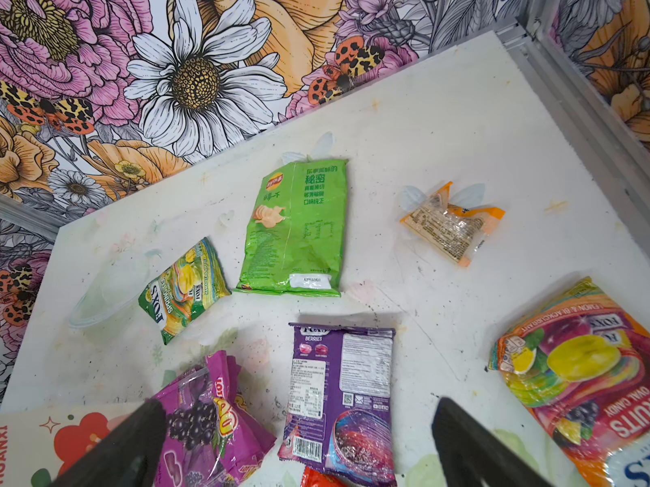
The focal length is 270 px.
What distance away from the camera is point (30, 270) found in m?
0.663

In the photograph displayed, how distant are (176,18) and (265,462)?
614 mm

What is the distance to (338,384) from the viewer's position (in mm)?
317

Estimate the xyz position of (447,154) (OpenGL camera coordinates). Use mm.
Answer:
(176, 121, -428)

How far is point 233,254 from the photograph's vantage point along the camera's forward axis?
47.8cm

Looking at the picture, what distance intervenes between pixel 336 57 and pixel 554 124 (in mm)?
348

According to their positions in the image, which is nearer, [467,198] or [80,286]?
[467,198]

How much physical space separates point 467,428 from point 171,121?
2.172ft

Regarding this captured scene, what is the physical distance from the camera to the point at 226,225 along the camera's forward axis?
51.2 centimetres

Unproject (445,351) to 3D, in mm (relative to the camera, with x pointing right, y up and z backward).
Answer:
(136, -117, -325)

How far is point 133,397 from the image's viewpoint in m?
0.421

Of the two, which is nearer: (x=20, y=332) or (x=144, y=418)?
(x=144, y=418)

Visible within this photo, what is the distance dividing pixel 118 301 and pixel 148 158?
31.7 centimetres

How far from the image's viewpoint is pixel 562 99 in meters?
0.425

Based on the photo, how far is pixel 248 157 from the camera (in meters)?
0.569

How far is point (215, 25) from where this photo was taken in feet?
1.433

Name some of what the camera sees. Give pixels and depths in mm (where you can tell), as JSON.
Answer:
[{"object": "fruit packet", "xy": [590, 380], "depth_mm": 252}, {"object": "clear packet", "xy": [451, 223]}]

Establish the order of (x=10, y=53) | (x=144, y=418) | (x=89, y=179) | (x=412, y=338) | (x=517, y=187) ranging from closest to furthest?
(x=144, y=418), (x=412, y=338), (x=517, y=187), (x=10, y=53), (x=89, y=179)
